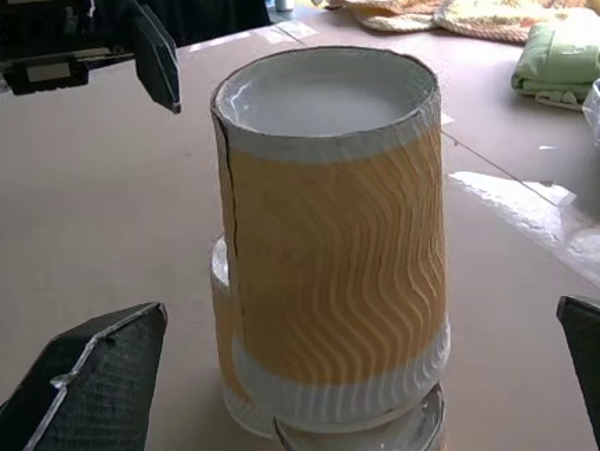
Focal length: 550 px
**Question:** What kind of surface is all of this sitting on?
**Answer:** It's all on a flat, dull grayish-brown surface.

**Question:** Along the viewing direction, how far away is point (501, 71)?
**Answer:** 53.5 centimeters, roughly.

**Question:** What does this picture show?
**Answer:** It shows a few tan and white ridged cups grouped together, with black gripper fingers on either side and folded cloths in the background.

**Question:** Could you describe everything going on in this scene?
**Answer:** Tan and white paper cups with a wavy ridged texture stand close together, and one of them is raised above the others. Black gripper fingers come in from the edges, and another dark piece of equipment is at the upper left. Behind the cups there are folded fabrics, including a green one, and some clear plastic at the right.

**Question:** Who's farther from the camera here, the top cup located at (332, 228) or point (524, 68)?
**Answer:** The farther one is point (524, 68).

